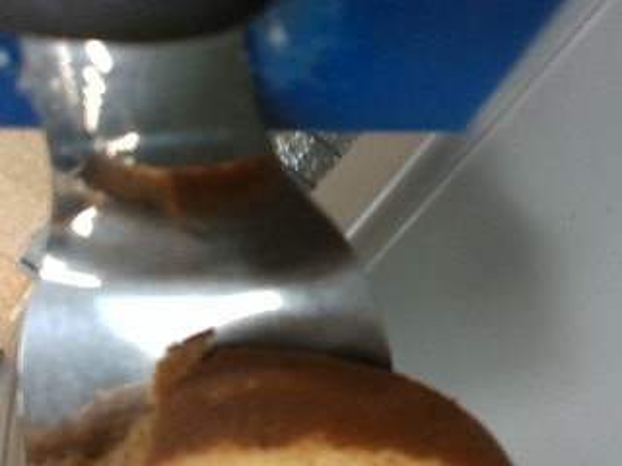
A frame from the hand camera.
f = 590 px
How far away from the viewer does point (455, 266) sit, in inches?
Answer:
6.3 inches.
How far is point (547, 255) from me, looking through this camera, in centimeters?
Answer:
16.2 centimeters.
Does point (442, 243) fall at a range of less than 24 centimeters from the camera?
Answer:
Yes.
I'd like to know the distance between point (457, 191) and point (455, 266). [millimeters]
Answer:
22 millimeters.
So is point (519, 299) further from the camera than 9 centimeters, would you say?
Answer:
Yes.
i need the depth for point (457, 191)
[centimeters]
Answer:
15.0 centimeters.
